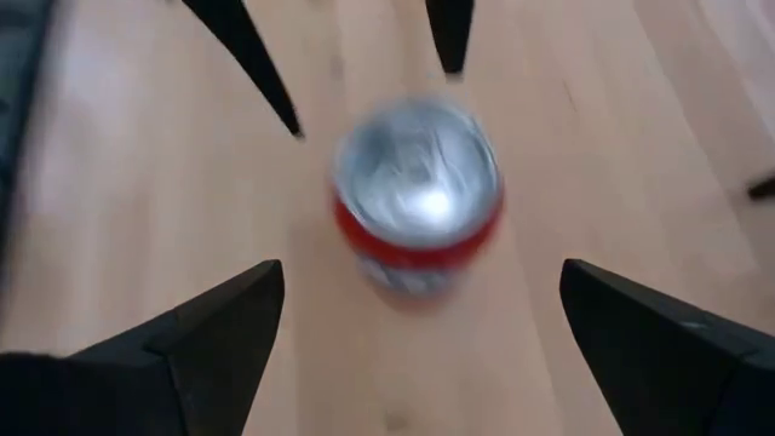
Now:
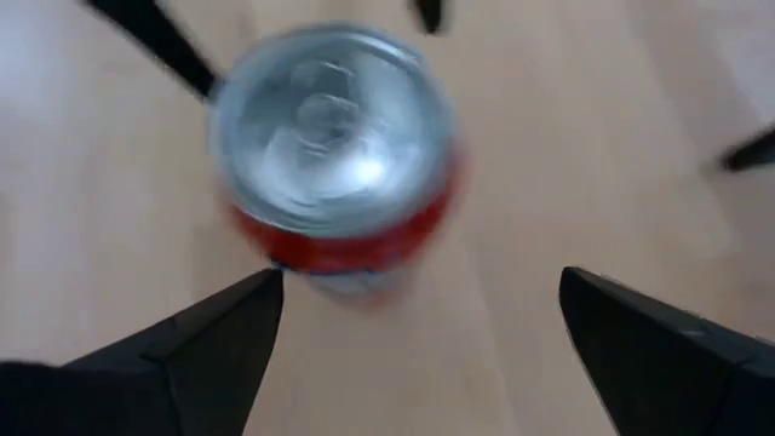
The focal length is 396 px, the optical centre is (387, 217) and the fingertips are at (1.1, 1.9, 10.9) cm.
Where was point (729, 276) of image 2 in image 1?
[749, 293]
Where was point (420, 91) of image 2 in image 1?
[478, 149]
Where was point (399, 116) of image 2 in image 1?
[462, 164]
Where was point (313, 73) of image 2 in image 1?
[405, 132]
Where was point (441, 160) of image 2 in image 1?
[490, 198]
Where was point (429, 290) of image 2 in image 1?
[482, 292]
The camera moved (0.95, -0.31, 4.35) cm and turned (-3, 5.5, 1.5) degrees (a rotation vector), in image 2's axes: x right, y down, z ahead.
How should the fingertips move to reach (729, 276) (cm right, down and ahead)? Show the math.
Match in image 1: (749, 293)
Lens distortion: small
Corrected for the turn = (749, 293) rotated by (3, -5.5, -1.5) degrees = (684, 259)
Parallax in x = 684 - 729 = -45 px
Pixels from centre = 684 - 387 = 297 px
Depth = (focal length * move right - pixels from centre * move ahead) / parallax = (396 * 0.95 - 297 * 4.35) / (-45) = (376.2 - 1291.95) / (-45) = -915.75 / (-45) = 20.4 cm
Right of the camera ≈ 17.9 cm
Down from the camera ≈ 3.1 cm
From the fingertips = (right, down, depth) - fingertips = (17.9, 3.1, 20.4) - (1.1, 1.9, 10.9) = (16.8, 1.2, 9.5) cm
Would the fingertips close on that exact spot? no
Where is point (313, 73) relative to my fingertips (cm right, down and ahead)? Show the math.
Match in image 1: (405, 132)
Lens distortion: small
Corrected for the turn = (405, 132) rotated by (3, -5.5, -1.5) degrees = (364, 110)
Parallax in x = 364 - 313 = 51 px
Pixels from centre = 364 - 387 = -23 px
Depth = (focal length * move right - pixels from centre * move ahead) / parallax = (396 * 0.95 - (-23) * 4.35) / 51 = (376.2 - (-100.05)) / 51 = 476.25 / 51 = 9.3 cm
Right of the camera = (x - centre x) * depth / focal length = (313 - 387) * 9.3 / 396 = -1.7 cm
Down from the camera = (y - centre y) * depth / focal length = (73 - 217) * 9.3 / 396 = -3.4 cm
From the fingertips = (right, down, depth) - fingertips = (-1.7, -3.4, 9.3) - (1.1, 1.9, 10.9) = (-2.8, -5.3, -1.6) cm
Would the fingertips close on that exact spot? no
